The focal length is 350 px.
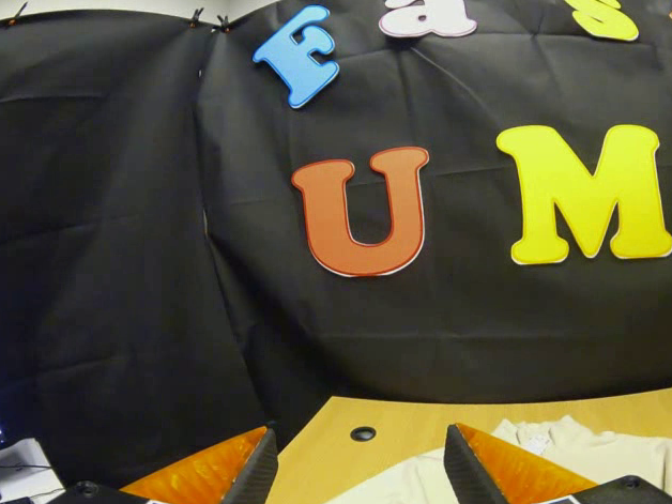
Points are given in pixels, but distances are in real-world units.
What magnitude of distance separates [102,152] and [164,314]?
49.1cm

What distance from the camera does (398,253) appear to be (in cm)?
68.5

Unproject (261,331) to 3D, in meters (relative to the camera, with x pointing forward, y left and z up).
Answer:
(0.864, 0.199, -0.232)

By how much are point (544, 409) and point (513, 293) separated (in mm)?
290

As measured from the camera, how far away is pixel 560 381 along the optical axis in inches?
21.54

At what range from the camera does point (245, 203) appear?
2.678 ft

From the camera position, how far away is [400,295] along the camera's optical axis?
0.69 metres

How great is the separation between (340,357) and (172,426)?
0.51 m

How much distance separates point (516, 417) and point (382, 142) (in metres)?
0.70

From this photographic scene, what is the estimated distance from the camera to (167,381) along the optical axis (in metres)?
0.73

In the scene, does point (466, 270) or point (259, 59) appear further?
point (259, 59)

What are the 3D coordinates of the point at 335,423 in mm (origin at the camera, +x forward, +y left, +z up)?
(650, 8, -415)

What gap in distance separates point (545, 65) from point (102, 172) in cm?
101.7

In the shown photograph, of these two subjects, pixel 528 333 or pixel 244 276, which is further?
pixel 244 276

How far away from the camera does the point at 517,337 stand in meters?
0.58

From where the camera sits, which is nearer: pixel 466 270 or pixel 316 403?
pixel 466 270

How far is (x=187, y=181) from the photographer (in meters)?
0.84

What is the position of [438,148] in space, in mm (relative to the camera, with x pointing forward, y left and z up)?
(641, -200, 243)

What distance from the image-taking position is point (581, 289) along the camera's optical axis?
0.52m

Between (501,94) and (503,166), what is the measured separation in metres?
0.18

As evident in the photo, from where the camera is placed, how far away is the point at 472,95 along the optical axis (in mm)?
590
